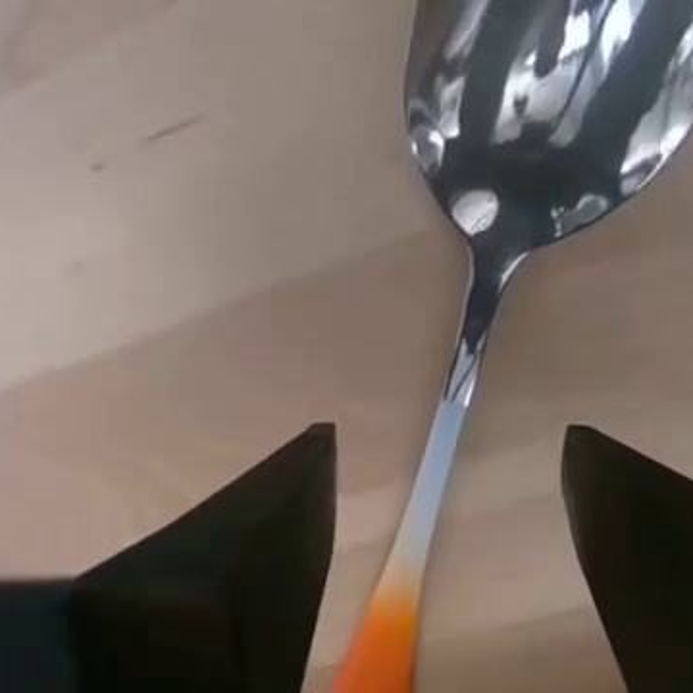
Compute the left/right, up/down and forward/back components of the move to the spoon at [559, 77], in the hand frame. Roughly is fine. Right 1 centimetre, up 6 centimetres and forward 1 centimetre
